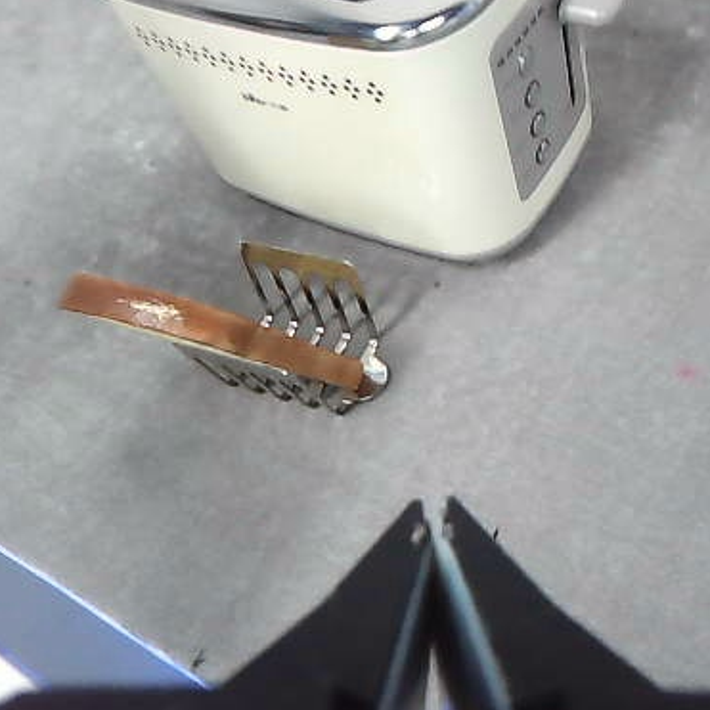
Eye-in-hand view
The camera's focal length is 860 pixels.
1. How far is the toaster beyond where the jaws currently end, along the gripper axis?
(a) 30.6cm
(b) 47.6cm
(a)
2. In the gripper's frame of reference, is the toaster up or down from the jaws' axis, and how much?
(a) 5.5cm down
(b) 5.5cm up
(b)
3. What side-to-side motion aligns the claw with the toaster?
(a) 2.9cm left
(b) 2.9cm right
(a)
